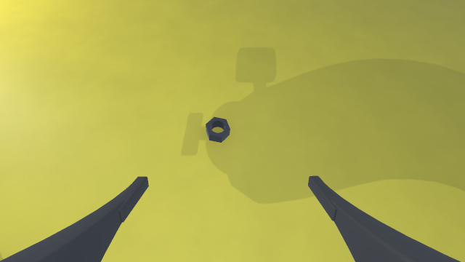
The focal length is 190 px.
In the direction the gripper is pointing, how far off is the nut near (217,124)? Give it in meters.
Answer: Roughly 0.126m ahead of the tips.
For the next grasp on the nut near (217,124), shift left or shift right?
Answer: Left, I think.
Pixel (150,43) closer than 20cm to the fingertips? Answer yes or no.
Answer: No.
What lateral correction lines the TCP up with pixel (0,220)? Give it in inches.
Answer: About 7.9in to the left, I think.
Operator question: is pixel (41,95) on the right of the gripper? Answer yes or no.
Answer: No.
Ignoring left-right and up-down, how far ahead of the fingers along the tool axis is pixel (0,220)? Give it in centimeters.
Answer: 4.0cm ahead.
